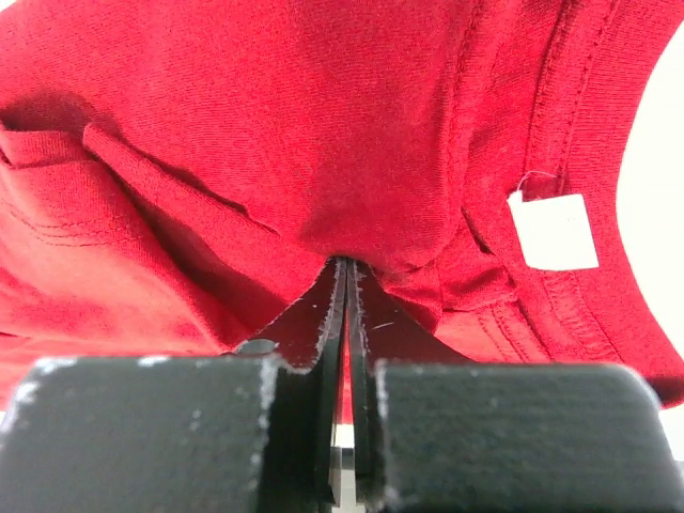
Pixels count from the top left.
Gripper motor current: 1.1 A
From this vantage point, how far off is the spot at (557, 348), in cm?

15.2

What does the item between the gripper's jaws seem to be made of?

It seems to be made of soft knitted fabric.

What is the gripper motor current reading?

The gripper motor current is 1.1 A.

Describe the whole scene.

A rumpled red garment with visible stitching and a small white tag lies on a bright white surface. The dark, worn jaws of a gripper reach in from the bottom, with their tips meeting at the fabric.

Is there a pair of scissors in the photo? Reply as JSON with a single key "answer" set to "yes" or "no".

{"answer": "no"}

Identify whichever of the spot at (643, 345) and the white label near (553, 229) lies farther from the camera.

spot at (643, 345)

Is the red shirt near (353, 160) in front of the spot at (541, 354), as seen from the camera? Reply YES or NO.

YES.

